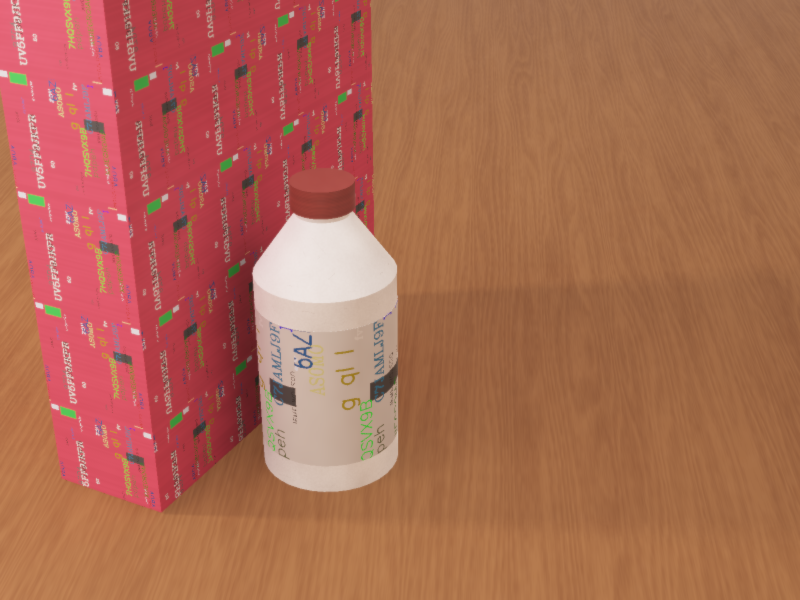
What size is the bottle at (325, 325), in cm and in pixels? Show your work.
Actual size ≈ 15.6 cm
Endpoints: (322, 168), (330, 491)
Size in pixels = sqrt((330 - 322)^2 + (491 - 168)^2) = 323 px
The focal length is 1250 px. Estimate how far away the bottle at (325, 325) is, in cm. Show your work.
Distance = focal length * actual size / size in pixels = 1250 * 15.6 / 323 = 60.4 cm
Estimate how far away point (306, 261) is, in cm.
55.9
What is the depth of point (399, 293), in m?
0.790
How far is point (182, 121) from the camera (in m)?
0.538
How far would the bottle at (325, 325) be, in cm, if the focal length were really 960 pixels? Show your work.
Distance = focal length * actual size / size in pixels = 960 * 15.6 / 323 = 46.4 cm
